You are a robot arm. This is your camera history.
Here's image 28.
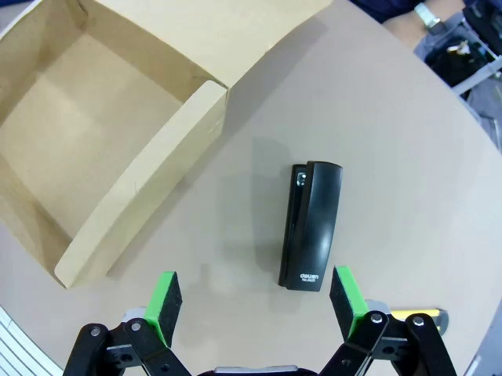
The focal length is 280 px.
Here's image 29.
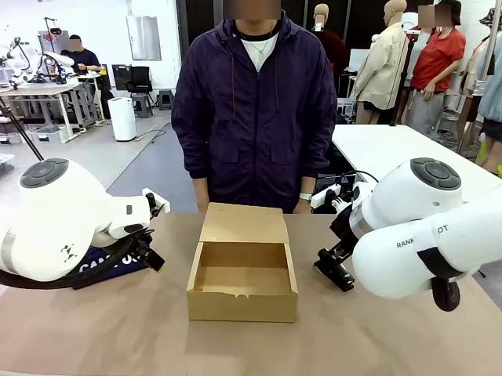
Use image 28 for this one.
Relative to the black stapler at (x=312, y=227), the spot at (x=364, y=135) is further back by 0.07 m.
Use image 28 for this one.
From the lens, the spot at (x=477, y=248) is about 0.31 m away.
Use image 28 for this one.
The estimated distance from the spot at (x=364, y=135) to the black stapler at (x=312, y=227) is 0.14 m.
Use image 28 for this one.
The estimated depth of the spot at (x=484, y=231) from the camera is 0.31 m.
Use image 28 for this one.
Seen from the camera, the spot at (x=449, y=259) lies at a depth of 0.29 m.
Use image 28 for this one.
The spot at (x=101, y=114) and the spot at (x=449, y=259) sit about 0.44 m from each other.
